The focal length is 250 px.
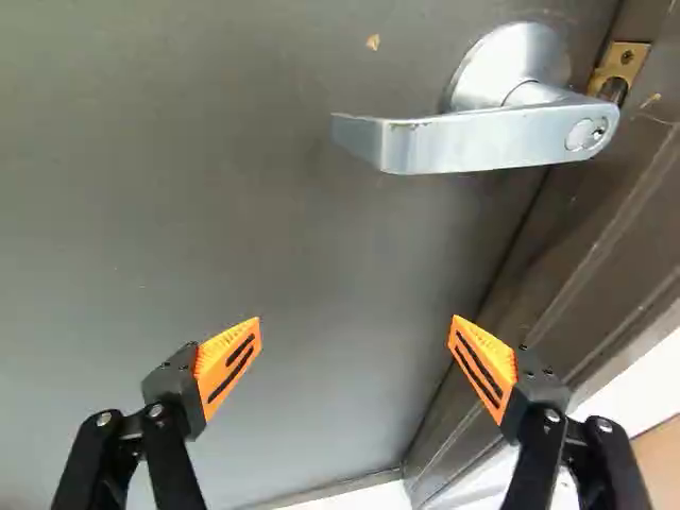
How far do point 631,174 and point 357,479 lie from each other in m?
0.969

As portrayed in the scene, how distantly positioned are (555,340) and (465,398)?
0.217m

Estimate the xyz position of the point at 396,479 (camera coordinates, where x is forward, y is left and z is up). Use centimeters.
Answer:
(76.8, -15.0, -66.2)

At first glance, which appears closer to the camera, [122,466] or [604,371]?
[122,466]

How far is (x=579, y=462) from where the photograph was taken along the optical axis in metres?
0.100

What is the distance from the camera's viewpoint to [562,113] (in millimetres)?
118

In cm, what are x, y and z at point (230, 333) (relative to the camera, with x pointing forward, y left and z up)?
(15.2, 7.2, -4.1)

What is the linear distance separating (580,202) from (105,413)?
11.85 inches

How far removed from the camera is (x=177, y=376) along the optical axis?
0.110m

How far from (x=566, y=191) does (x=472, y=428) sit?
13.51 inches

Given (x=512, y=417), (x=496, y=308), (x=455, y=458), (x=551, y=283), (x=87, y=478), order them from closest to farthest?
1. (x=87, y=478)
2. (x=512, y=417)
3. (x=551, y=283)
4. (x=496, y=308)
5. (x=455, y=458)

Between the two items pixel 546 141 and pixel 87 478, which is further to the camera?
pixel 546 141

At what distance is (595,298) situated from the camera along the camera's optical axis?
0.591 ft

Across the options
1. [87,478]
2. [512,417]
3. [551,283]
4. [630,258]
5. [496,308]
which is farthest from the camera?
[496,308]

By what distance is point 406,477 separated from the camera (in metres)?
0.720

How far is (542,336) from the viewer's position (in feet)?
0.741

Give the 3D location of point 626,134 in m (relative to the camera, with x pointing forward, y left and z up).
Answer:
(0.145, -0.169, 0.080)

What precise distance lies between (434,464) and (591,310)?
50.6 cm

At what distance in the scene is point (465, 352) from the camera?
6.21 inches

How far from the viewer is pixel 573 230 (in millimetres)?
190

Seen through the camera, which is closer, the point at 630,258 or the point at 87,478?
the point at 87,478

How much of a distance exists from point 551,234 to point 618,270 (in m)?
0.056

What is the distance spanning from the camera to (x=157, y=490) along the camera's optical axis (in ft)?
0.251
